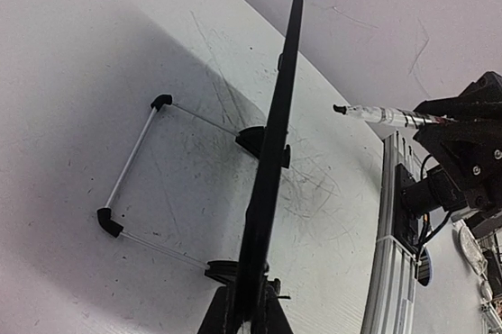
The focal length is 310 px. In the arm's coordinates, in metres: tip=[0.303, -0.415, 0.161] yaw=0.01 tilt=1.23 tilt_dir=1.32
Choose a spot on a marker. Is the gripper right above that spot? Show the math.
Marker: at (397, 118)
Going straight down, the gripper lands at: (127, 319)
Offset right in the picture ~ 0.080 m
Offset up in the picture ~ 0.096 m
Picture right, in the arm's axes = (cos(yaw), sin(yaw)) = (cos(0.01), sin(0.01)) = (1.000, 0.010)
Picture up, in the arm's axes = (-sin(yaw), cos(yaw)) = (-0.010, 1.000)
Move = offset right * picture right + offset up * picture up = 0.080 * (1.000, 0.010) + 0.096 * (-0.010, 1.000) = (0.079, 0.097) m
Goal = tip + move = (0.303, -0.415) + (0.079, 0.097) = (0.382, -0.318) m
Length of the move = sqrt(0.079**2 + 0.097**2) = 0.125 m
Lined up (within 0.02 m)? 0.125 >= 0.02, so no
